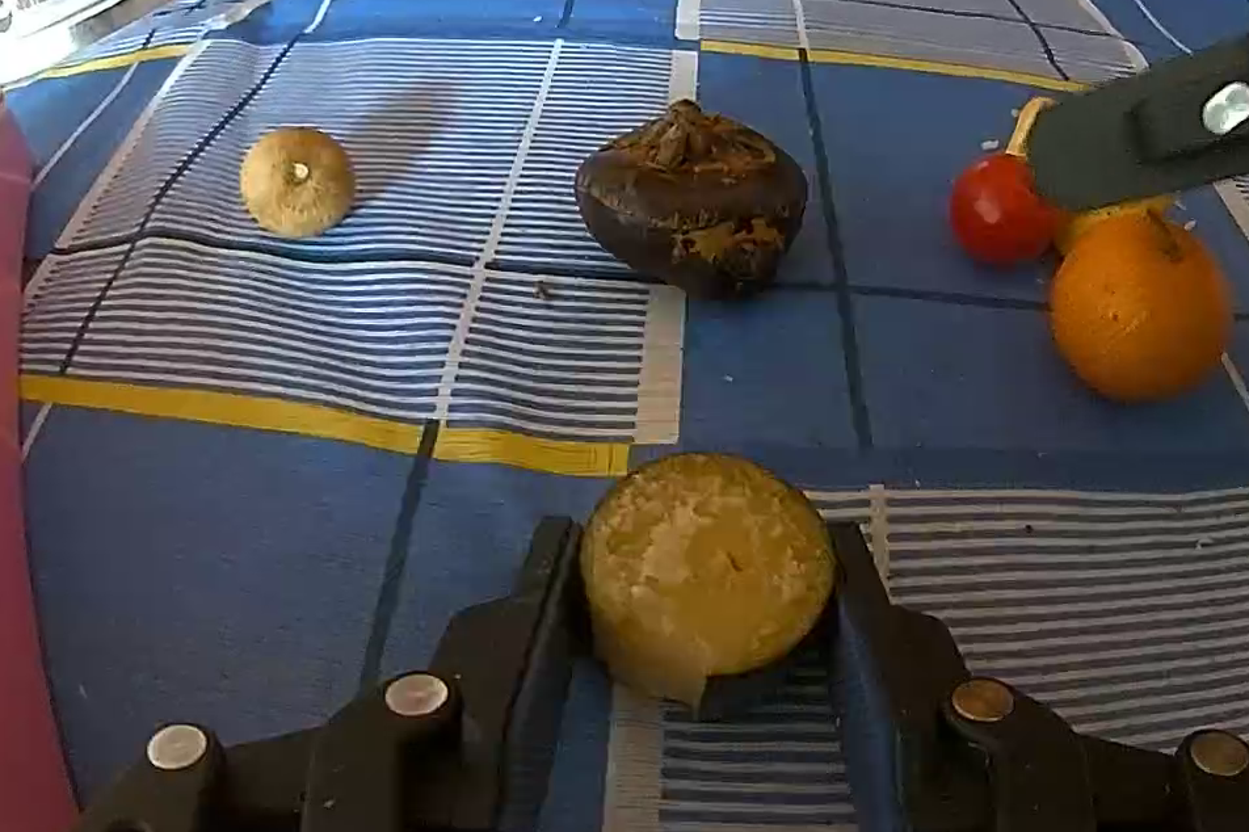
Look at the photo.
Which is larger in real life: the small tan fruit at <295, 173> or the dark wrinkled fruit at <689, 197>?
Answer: The dark wrinkled fruit.
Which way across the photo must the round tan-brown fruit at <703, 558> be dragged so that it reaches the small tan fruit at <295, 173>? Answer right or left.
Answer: Left.
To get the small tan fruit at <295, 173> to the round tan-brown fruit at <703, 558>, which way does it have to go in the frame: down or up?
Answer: Down.
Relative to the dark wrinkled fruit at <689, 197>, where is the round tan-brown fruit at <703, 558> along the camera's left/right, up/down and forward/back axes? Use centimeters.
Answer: Right 0.2 centimeters, then down 5.5 centimeters, then back 5.5 centimeters.
